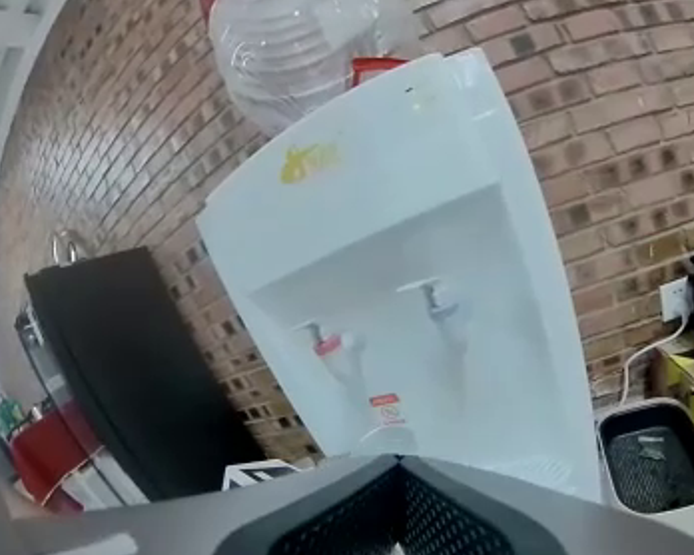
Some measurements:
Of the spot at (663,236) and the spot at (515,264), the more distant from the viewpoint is the spot at (663,236).
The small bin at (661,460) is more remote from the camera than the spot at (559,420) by 101 mm.
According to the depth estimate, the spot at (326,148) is 223 mm from the camera.
